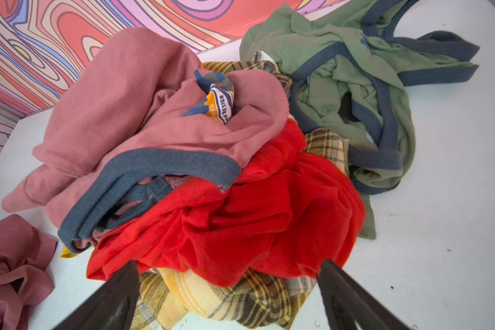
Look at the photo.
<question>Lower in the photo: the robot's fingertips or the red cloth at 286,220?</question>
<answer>the robot's fingertips</answer>
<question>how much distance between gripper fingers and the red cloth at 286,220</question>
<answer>0.08 metres</answer>
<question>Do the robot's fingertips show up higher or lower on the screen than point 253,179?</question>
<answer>lower</answer>
